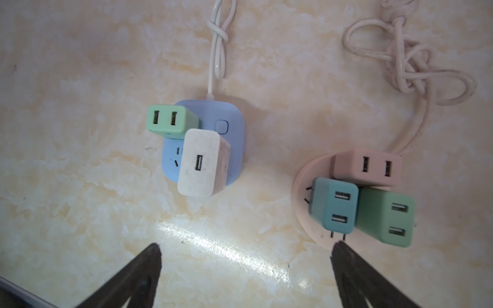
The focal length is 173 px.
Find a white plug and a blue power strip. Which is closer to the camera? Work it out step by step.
White plug: at (203, 164), depth ≈ 14.9 cm
Blue power strip: at (236, 125), depth ≈ 20.3 cm
Depths: 14.9 < 20.3
Closer: white plug
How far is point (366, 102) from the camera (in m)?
0.222
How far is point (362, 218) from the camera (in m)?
0.163
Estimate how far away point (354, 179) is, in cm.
14.9
